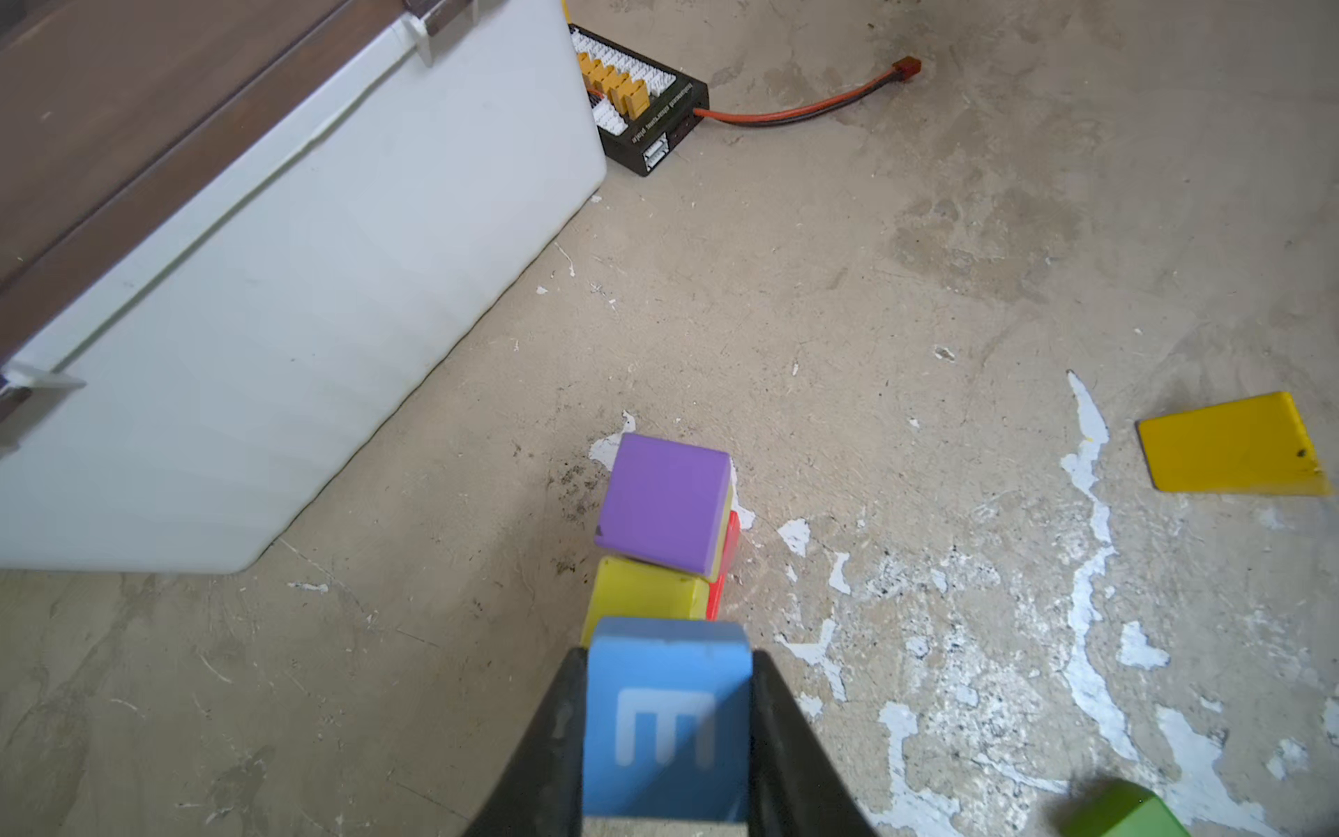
Q: If this photo were rotated 90 degrees clockwise, would the purple cube seen at (667, 513) be above or below the yellow block seen at (1211, 443)?
A: above
Q: If the purple cube seen at (667, 513) were in the middle of the frame, which direction, left or right, would the camera turn to put the green cube seen at (1123, 809) there instead?
A: right
Q: As the camera sees it, on which side, left or right, is the blue block seen at (667, 669) free to be touched without a sideways swipe also catching the yellow block seen at (1211, 443)?
A: left
Q: If you extend the line from the blue block seen at (667, 669) through the green cube seen at (1123, 809) beyond the green cube seen at (1123, 809), does it keep heading left or right horizontally?
A: right
Q: Is it true that the blue block seen at (667, 669) is closer to the camera than the green cube seen at (1123, 809)?
A: yes
Q: Assuming they are the same real size, which would fill more of this camera's frame, the green cube seen at (1123, 809) or the blue block seen at (667, 669)?
A: the blue block
